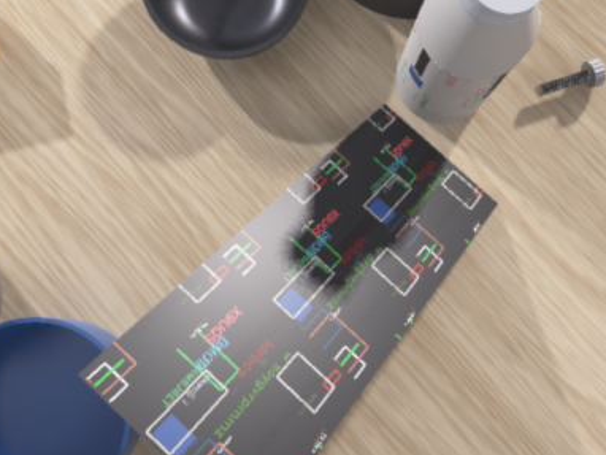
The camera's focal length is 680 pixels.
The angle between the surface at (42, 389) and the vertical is 90°.
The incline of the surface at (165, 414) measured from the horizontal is 33°.
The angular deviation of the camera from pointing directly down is 7°.
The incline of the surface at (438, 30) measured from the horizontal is 64°.
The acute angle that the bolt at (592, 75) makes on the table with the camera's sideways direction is 18°.
